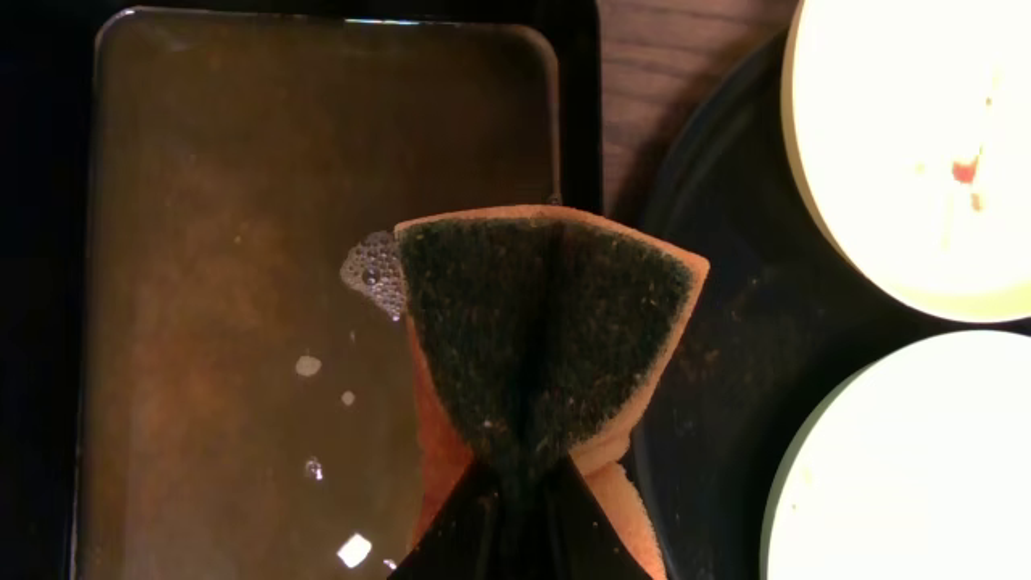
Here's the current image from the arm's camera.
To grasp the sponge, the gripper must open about 4.2 cm.
